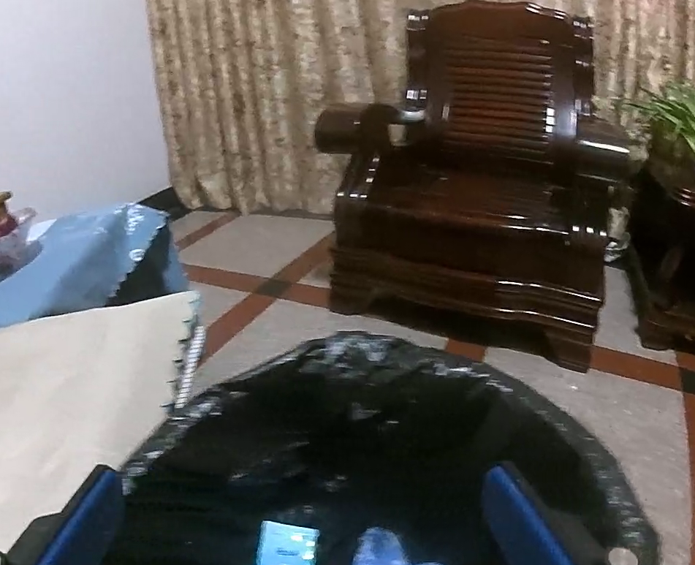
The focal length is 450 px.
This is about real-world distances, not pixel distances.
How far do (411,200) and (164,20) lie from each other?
1.974 meters

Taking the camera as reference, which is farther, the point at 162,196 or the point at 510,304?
the point at 162,196

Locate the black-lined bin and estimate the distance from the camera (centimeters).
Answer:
[376, 395], 31.4 centimeters

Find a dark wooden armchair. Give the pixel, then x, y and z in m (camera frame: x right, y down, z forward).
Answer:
(477,205), at (0.364, -0.221, 1.213)

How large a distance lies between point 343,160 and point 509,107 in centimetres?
89.1

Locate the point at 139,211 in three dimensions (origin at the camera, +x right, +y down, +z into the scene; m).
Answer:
(-0.502, -0.186, 1.014)

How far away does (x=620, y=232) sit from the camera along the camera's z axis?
5.062ft

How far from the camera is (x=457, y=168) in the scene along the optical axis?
5.206 ft

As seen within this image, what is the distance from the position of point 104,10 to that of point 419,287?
2224mm

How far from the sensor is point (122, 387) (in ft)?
1.255

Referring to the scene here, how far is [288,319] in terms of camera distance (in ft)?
4.597

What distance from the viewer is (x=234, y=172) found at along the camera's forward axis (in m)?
2.351

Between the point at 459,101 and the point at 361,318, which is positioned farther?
the point at 459,101

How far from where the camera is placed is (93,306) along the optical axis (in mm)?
742

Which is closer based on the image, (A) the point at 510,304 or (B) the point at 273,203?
(A) the point at 510,304

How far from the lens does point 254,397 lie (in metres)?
0.314

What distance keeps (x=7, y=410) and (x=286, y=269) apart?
1394 mm

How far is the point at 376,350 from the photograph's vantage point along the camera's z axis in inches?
12.69

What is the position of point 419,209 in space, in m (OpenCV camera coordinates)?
(0.191, -0.196, 1.181)
